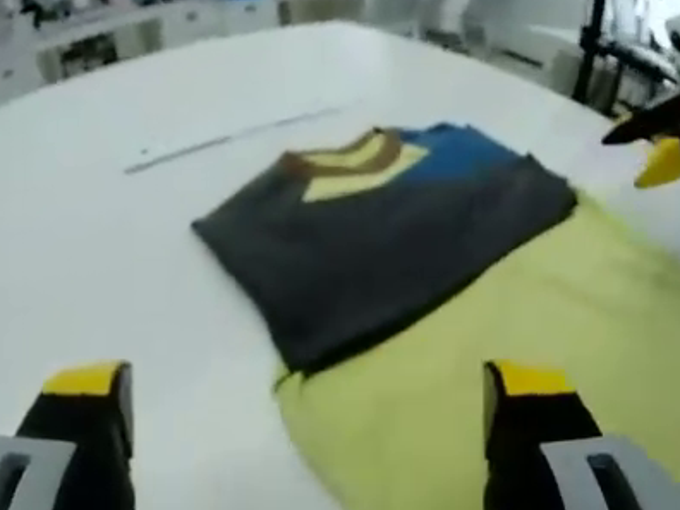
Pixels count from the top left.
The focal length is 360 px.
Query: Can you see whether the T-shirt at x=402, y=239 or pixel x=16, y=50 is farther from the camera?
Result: Pixel x=16, y=50.
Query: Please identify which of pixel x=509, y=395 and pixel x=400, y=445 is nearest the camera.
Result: Pixel x=509, y=395.
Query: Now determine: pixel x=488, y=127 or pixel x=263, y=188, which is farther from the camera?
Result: Pixel x=488, y=127.
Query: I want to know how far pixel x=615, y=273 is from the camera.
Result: Approx. 244 mm.
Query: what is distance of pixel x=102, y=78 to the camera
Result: Approx. 622 mm.
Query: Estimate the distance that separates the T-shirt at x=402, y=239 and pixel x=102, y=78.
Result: Approx. 777 mm.
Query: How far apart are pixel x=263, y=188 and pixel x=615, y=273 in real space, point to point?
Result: Approx. 318 mm.
